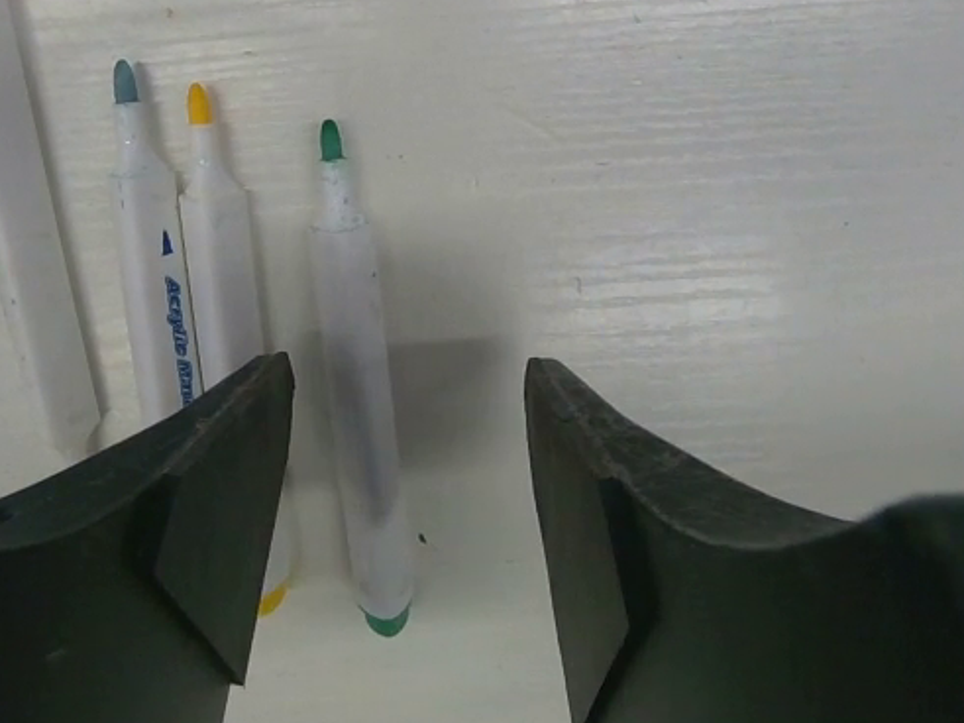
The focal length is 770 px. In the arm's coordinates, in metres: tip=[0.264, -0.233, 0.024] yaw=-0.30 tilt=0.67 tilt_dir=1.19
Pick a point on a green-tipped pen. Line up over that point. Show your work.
Green-tipped pen: at (356, 358)
Where the gripper would land: (406, 352)
Error right in the picture: about -0.010 m
Error up in the picture: about 0.000 m
Picture right, in the arm's axes = (cos(yaw), sin(yaw)) = (cos(-0.30), sin(-0.30)) = (0.955, -0.296)
Picture up, in the arm's axes = (-sin(yaw), cos(yaw)) = (0.296, 0.955)
Move = error right * picture right + error up * picture up = -0.010 * (0.955, -0.296) + 0.000 * (0.296, 0.955) = (-0.010, 0.003) m
Target = tip + move = (0.264, -0.233) + (-0.010, 0.003) = (0.254, -0.230) m
Distance to move = sqrt((-0.010)^2 + 0.003^2) = 0.010 m
Already lined up (within 0.02 m)? 0.010 < 0.02, so yes
